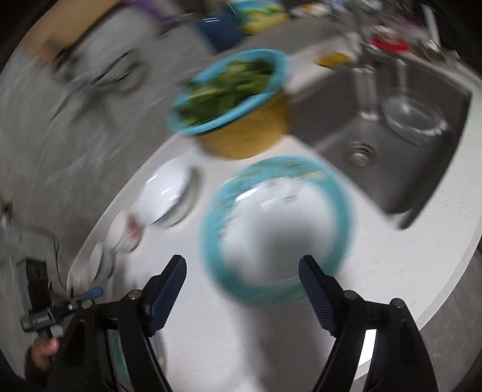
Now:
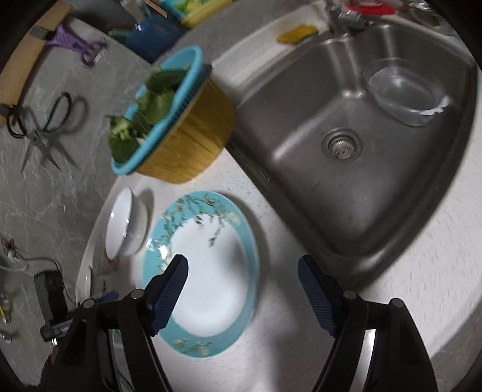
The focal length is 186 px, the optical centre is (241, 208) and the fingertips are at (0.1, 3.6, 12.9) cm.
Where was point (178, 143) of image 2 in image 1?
[259, 118]
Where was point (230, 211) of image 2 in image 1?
[314, 171]
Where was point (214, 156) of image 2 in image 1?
[276, 140]
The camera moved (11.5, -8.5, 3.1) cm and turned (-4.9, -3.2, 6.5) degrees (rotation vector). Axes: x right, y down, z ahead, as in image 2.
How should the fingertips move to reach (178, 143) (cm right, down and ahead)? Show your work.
Match in image 1: (259, 118)
Lens distortion: too large to triangulate
Depth by eye ≈ 23.2 cm
Right of the camera ≈ -8.6 cm
Down from the camera ≈ -8.9 cm
From the fingertips = (right, down, depth) − fingertips = (-8.6, -8.9, 23.2) − (0.1, 3.6, 12.9) = (-8.7, -12.5, 10.3) cm
Between the fingers? no
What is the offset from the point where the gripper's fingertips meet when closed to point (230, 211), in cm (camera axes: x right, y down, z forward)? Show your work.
Match in image 1: (314, 171)
Lens distortion: small
Corrected for the turn = (314, 171) rotated by (4.9, 3.2, -6.5) degrees = (322, 144)
Disparity in x = 322 − 230 = 92 px
Pixels from centre = 322 − 241 = 81 px
Depth = (focal length × move right − pixels from centre × move ahead) / disparity = (186 × 11.5 − 81 × 3.1) / 92 = (2139 − 251.1) / 92 = 1887.9 / 92 = 20.5 cm
Right of the camera = (x − centre x) × depth / focal length = (230 − 241) × 20.5 / 186 = -1.2 cm
Down from the camera = (y − centre y) × depth / focal length = (211 − 208) × 20.5 / 186 = 0.3 cm
From the fingertips = (right, down, depth) − fingertips = (-1.2, 0.3, 20.5) − (0.1, 3.6, 12.9) = (-1.3, -3.3, 7.6) cm
Between the fingers? no
